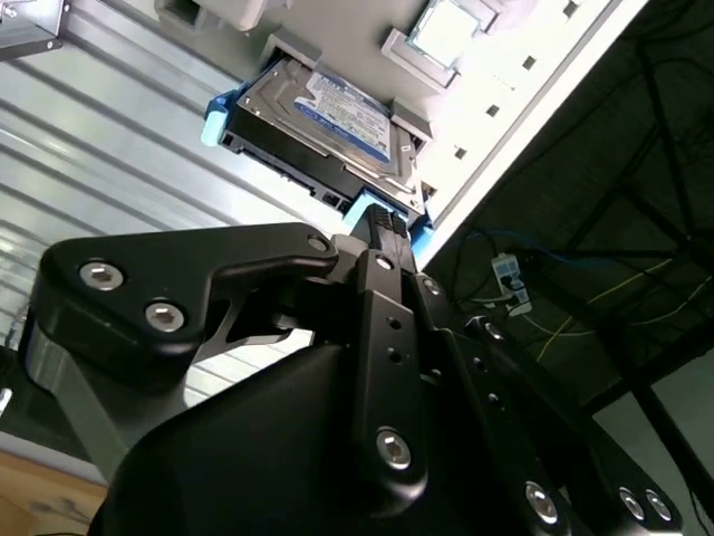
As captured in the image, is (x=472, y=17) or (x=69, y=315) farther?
(x=472, y=17)

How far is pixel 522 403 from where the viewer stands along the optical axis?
10.5 cm

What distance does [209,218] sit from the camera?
40.2cm

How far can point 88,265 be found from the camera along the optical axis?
2.87 inches

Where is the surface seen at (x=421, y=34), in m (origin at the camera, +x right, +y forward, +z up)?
(0.044, 0.293, 0.155)

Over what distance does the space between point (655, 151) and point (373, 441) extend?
1378mm

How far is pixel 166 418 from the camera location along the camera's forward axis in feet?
0.227

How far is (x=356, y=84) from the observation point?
1.060 feet

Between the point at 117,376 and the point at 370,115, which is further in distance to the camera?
the point at 370,115

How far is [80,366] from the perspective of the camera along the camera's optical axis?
70 mm

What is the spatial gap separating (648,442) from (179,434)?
185.1 cm

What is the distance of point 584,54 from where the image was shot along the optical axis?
0.311 meters

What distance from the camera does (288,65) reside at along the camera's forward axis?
26.8 cm

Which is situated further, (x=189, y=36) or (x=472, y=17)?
(x=189, y=36)

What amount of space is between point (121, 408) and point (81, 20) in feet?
1.171

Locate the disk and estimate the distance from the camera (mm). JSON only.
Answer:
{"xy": [318, 118], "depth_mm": 228}

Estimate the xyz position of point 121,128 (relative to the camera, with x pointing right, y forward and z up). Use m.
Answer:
(-0.192, 0.358, 0.112)

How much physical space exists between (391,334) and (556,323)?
155.1 centimetres
